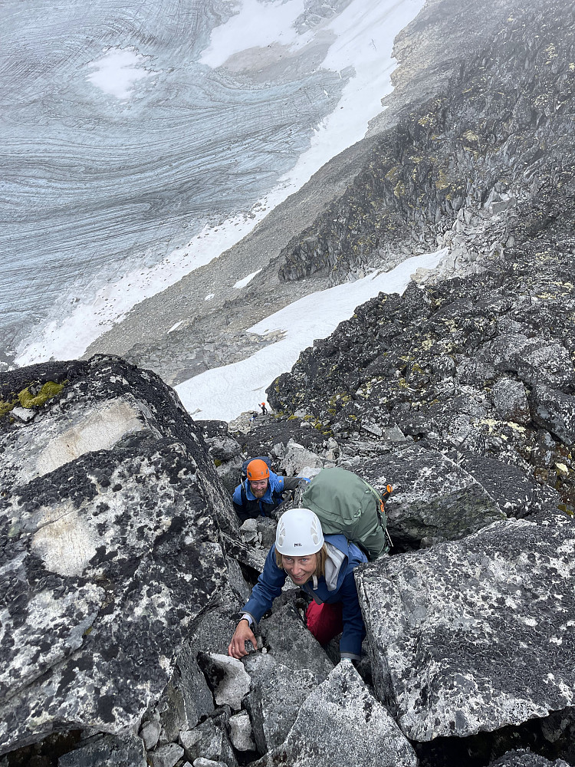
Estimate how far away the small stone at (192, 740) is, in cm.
392.8
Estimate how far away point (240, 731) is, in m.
3.97
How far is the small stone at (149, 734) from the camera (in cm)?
389.1
